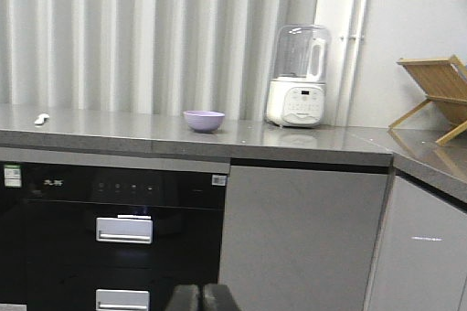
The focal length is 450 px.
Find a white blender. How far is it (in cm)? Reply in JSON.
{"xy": [297, 84], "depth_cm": 164.4}
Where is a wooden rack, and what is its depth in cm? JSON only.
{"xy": [447, 84], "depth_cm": 152.5}
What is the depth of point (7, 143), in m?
1.259
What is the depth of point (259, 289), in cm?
142.3
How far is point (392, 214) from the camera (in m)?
1.284
